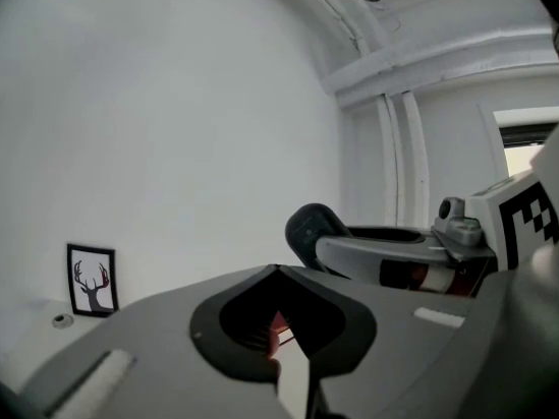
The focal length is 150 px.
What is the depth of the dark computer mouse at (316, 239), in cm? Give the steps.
Real size ≈ 5.6 cm
Edges: (297, 257), (339, 219)
Size in the image = √((339 - 297)² + (257 - 219)²) = 57 px
Distance from the camera = focal length · real size / size in the image = 150 · 5.6 / 57 = 14.7 cm
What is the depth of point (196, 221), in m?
0.470
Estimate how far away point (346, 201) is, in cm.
110.3
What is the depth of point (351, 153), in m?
1.211
